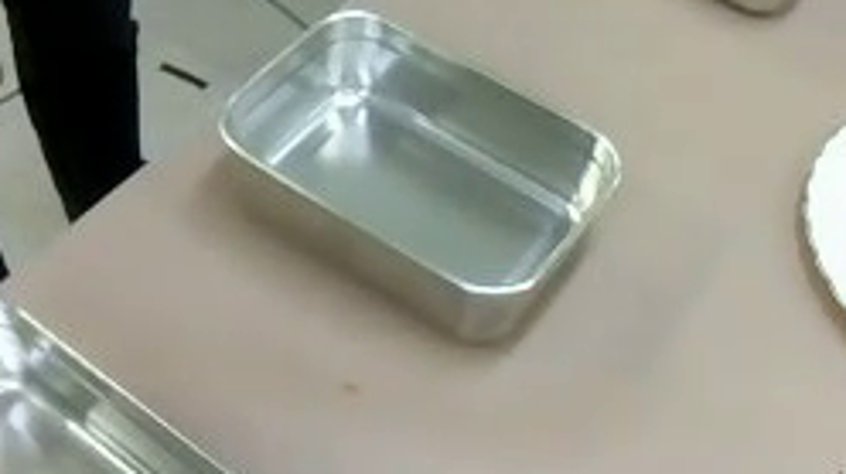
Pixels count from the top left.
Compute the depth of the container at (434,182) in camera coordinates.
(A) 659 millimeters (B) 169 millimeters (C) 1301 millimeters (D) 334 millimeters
A
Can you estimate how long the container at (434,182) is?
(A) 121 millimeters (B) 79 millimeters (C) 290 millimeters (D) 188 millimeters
D
